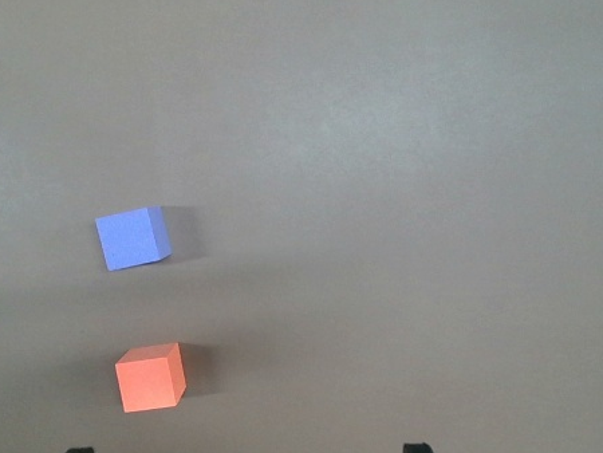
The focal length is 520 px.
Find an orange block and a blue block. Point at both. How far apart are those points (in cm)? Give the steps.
Orange block: pixel (152, 379), depth ≈ 60.6 cm
Blue block: pixel (134, 236), depth ≈ 57.0 cm
Difference across the image ≈ 16.6 cm
Depth difference = 60.6 - 57.0 = 3.6 cm
Total distance = √(difference across the image² + depth difference²) = √(16.6² + 3.6²) = 17.0 cm
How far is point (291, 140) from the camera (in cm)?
61.3
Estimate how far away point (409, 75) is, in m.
0.598
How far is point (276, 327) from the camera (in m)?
0.655
